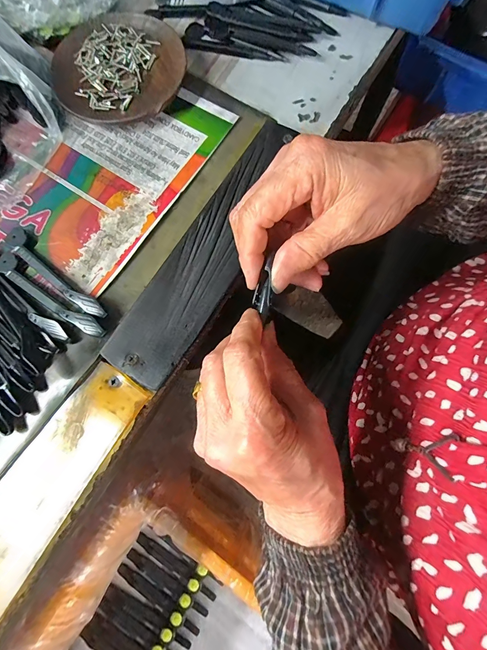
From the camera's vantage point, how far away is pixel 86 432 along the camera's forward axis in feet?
0.702

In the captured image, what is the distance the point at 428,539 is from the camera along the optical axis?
8.54 inches

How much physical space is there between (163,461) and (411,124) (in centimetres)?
68.9

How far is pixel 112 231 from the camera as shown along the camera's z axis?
0.248 metres

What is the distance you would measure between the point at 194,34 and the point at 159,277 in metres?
0.249

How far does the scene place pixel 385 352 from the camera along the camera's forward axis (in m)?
0.314

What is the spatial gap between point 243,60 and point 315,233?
22.4 centimetres

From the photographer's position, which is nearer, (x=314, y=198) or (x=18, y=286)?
(x=314, y=198)

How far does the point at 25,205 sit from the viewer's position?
25.5cm

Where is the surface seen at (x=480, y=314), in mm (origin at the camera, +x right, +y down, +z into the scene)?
(174, -8, 247)

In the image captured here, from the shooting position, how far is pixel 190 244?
0.237m

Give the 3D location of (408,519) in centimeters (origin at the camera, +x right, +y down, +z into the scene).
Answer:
(11.1, 13.1, 23.3)

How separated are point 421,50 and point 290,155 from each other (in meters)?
0.372

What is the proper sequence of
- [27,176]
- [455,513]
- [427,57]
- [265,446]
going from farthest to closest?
[427,57] → [27,176] → [455,513] → [265,446]

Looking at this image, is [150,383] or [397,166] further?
[150,383]

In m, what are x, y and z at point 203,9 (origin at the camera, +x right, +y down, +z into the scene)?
(-0.037, -0.295, 0.289)

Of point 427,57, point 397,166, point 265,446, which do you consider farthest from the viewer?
point 427,57

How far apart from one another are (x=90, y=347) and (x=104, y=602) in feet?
1.377

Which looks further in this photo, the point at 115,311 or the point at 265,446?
the point at 115,311

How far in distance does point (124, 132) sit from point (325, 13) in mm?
221

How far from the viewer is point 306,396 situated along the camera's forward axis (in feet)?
0.605

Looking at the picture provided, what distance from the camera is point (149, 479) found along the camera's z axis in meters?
0.344

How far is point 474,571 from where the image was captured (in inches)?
7.24
